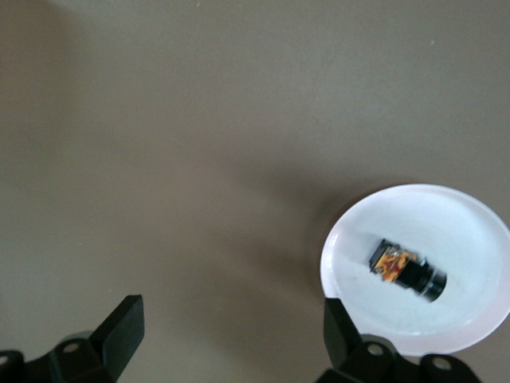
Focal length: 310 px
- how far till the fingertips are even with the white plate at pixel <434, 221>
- 5.7 in
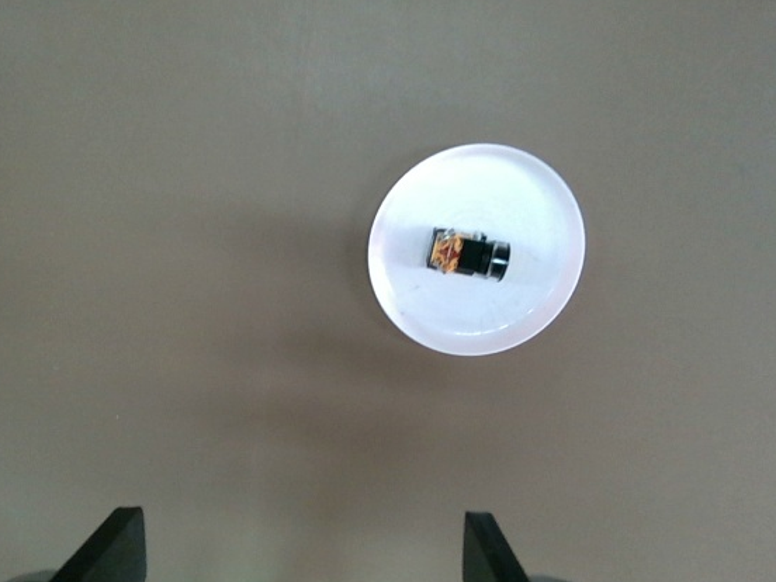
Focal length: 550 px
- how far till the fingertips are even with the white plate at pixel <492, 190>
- 12.5 in
